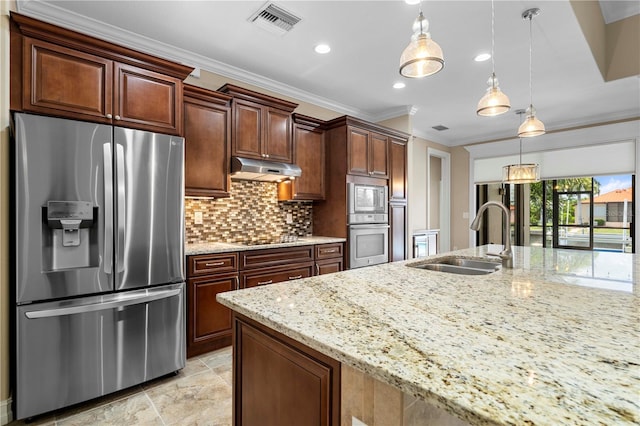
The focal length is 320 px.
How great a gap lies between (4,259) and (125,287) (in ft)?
2.06

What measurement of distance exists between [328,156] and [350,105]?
42.2 inches

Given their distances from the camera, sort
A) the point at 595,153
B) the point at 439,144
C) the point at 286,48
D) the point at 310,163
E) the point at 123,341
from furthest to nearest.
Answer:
1. the point at 439,144
2. the point at 595,153
3. the point at 310,163
4. the point at 286,48
5. the point at 123,341

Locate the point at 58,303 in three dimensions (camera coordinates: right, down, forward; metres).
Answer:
(-1.53, 0.53, 1.89)

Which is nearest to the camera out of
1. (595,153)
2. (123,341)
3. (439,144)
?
(123,341)

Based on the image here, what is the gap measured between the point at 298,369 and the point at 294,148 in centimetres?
295

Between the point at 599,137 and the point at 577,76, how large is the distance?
6.85 feet

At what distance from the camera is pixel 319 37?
2818mm

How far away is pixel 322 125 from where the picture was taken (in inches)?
156

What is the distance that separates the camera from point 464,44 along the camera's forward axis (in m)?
2.94

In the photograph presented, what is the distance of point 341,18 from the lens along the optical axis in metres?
2.55

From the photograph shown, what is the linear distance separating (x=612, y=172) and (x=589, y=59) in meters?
2.77

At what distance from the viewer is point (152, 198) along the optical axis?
2.22 metres

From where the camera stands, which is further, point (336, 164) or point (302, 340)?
point (336, 164)

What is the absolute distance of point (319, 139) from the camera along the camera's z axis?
3.97 m

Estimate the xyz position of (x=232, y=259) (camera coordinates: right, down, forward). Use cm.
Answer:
(-76, 40, 281)

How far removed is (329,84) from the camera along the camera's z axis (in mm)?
3840

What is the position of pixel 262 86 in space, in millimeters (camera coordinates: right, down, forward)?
(-655, -1441, 3697)

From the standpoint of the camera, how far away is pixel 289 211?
401 centimetres

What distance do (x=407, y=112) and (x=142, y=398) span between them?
4410 mm

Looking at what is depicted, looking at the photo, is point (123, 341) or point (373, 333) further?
point (123, 341)

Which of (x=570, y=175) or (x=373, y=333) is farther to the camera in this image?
(x=570, y=175)

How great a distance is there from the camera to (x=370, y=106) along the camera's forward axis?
15.3 feet
